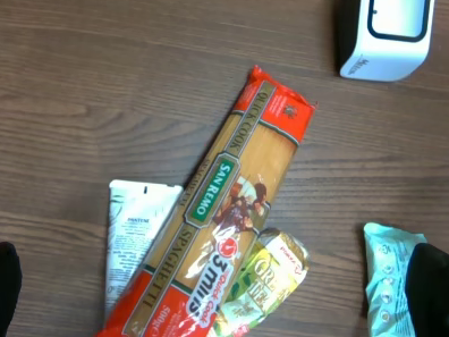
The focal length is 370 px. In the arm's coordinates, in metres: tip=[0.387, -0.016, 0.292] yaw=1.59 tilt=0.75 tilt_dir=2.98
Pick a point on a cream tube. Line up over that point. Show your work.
Cream tube: at (142, 200)
Going straight down, the gripper lands at: (162, 245)
Gap right in the image ≈ -0.020 m
Gap up in the image ≈ 0.043 m
Image right, in the arm's axes = (cos(yaw), sin(yaw)) = (cos(1.59), sin(1.59)) = (-0.019, 1.000)
Image up, in the arm's axes = (-sin(yaw), cos(yaw)) = (-1.000, -0.019)
Move = gap right · image right + gap up · image up = -0.020 · (-0.019, 1.000) + 0.043 · (-1.000, -0.019) = (-0.043, -0.021) m
Goal = tip + move = (0.387, -0.016) + (-0.043, -0.021) = (0.344, -0.037) m
Distance to move = √((-0.043)² + (-0.021)²) = 0.048 m
Lined up before moving (within 0.02 m)? 0.048 ≥ 0.02, so no
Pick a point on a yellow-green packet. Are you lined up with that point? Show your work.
Yellow-green packet: at (272, 272)
Going straight down, the gripper lands at: (162, 245)
Gap right in the image ≈ 0.104 m
Gap up in the image ≈ -0.023 m
Image right, in the arm's axes = (cos(yaw), sin(yaw)) = (cos(1.59), sin(1.59)) = (-0.019, 1.000)
Image up, in the arm's axes = (-sin(yaw), cos(yaw)) = (-1.000, -0.019)
Move = gap right · image right + gap up · image up = 0.104 · (-0.019, 1.000) + (-0.023) · (-1.000, -0.019) = (0.021, 0.104) m
Goal = tip + move = (0.387, -0.016) + (0.021, 0.104) = (0.408, 0.088) m
Distance to move = √(0.021² + 0.104²) = 0.106 m
Lined up (within 0.02 m)? 0.106 ≥ 0.02, so no
